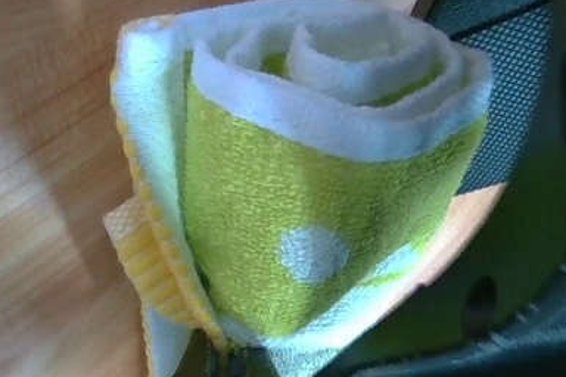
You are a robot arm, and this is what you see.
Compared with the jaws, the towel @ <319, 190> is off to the right.
